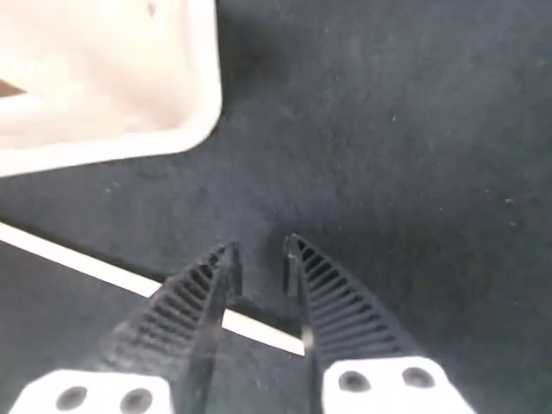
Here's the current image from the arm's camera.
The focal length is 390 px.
what is distance of the basket wall at (x=198, y=130) to the camera
Answer:
roughly 14.2 cm
what is distance of the surface at (x=443, y=395) to the camera
Answer:
roughly 7.3 cm
what is distance of the surface at (x=231, y=398) to the camera
Answer:
roughly 13.5 cm
what is distance of the surface at (x=155, y=241) to the camera
Answer:
roughly 14.4 cm
